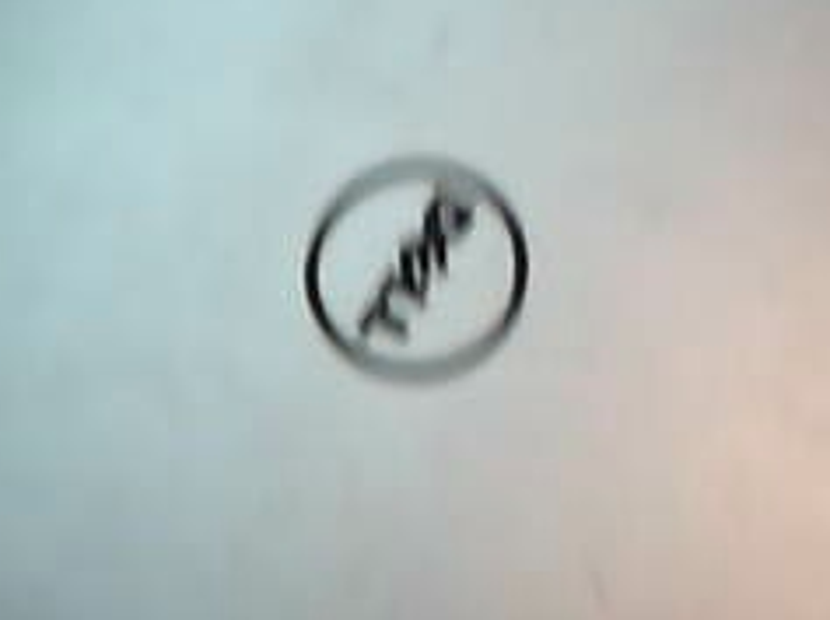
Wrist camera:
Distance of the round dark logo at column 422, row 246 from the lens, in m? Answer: The round dark logo at column 422, row 246 sits about 0.283m away.
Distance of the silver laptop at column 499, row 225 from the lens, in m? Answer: The silver laptop at column 499, row 225 sits about 0.283m away.
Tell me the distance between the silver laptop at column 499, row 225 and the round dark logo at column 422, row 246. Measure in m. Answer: Approximately 0.014m.
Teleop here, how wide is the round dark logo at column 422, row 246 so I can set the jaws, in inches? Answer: About 1.6in.
